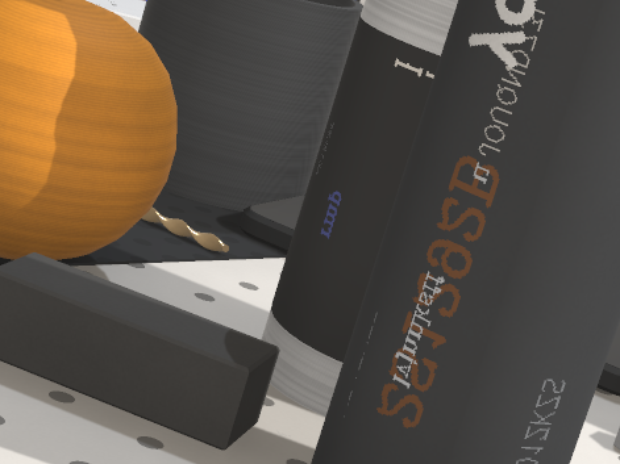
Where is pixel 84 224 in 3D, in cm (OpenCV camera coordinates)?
(-5.9, -0.2, 44.3)

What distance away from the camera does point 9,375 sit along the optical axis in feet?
1.284

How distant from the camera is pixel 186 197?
1.908 ft

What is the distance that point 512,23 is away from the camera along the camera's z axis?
0.322 meters

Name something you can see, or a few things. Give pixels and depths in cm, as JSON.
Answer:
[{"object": "mug", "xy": [237, 66], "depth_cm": 56.9}, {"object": "block", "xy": [124, 348], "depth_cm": 38.7}]

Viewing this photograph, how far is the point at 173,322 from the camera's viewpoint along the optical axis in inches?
15.52

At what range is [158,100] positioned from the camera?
0.450 meters

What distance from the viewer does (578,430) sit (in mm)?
353

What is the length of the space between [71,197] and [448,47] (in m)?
0.134

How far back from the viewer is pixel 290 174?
23.31 inches

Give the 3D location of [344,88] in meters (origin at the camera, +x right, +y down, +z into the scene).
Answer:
(0.009, -0.036, 0.423)

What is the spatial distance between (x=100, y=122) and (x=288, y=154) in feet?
0.529

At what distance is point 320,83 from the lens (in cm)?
58.5
